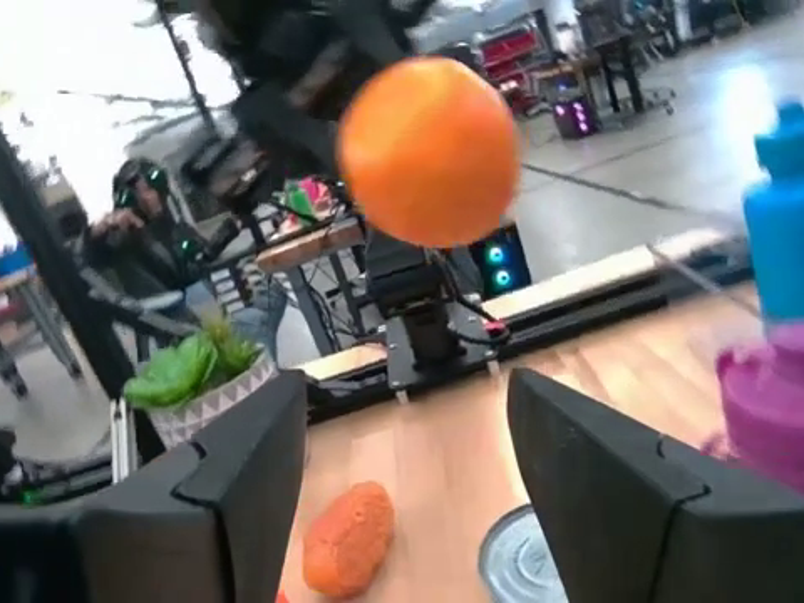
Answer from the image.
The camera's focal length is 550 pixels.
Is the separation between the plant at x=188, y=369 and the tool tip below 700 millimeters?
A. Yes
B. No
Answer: A
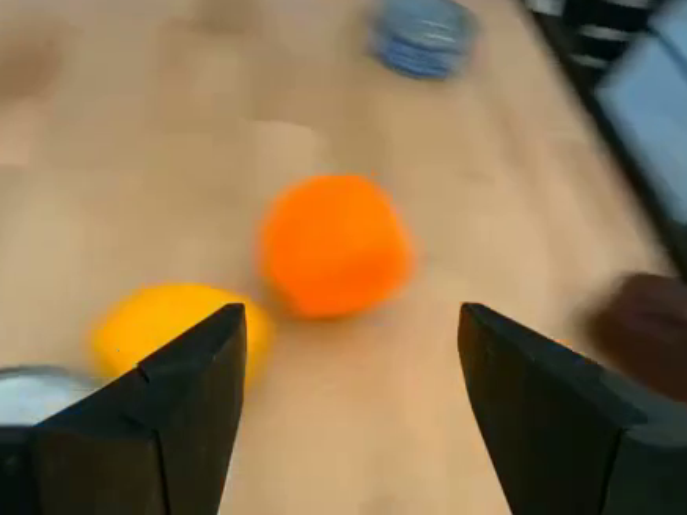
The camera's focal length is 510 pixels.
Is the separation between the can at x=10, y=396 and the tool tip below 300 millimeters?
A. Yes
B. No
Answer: A
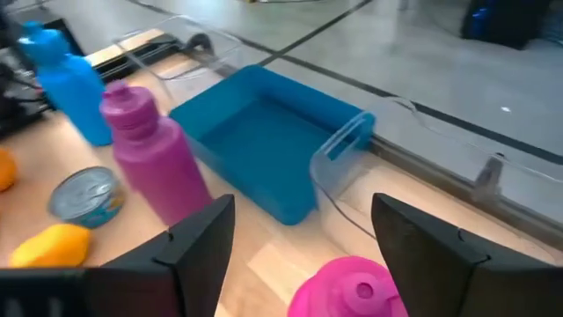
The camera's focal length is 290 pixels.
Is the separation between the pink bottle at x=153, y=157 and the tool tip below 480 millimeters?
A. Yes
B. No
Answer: A
